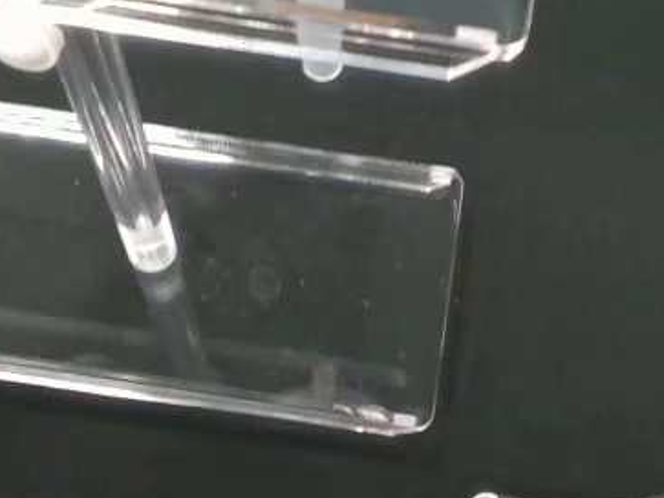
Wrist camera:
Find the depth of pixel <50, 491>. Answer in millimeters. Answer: 343 mm.
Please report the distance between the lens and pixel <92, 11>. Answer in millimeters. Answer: 203 mm.
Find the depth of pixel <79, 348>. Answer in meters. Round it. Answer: 0.36 m.
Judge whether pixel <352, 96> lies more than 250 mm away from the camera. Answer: Yes.
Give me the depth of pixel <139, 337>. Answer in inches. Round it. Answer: 14 in.
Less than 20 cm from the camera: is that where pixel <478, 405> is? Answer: No.
